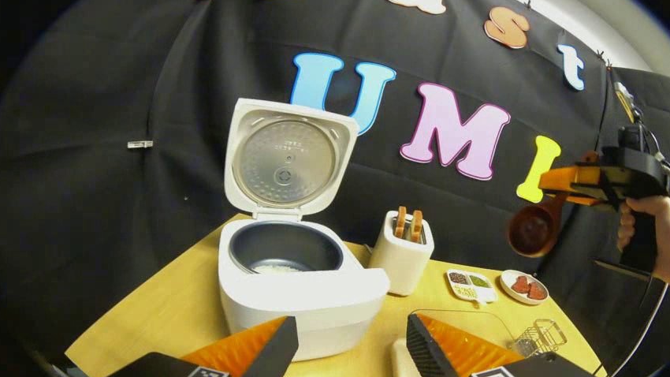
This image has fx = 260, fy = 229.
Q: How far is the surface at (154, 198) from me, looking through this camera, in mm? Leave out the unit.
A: 769
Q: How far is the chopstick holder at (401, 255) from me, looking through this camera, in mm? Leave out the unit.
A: 517
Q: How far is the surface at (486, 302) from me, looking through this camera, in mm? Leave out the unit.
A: 548
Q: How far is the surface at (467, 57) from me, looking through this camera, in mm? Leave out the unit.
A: 667
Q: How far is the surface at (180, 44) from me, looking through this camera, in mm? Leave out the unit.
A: 650
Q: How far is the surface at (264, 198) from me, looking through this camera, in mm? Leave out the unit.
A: 497
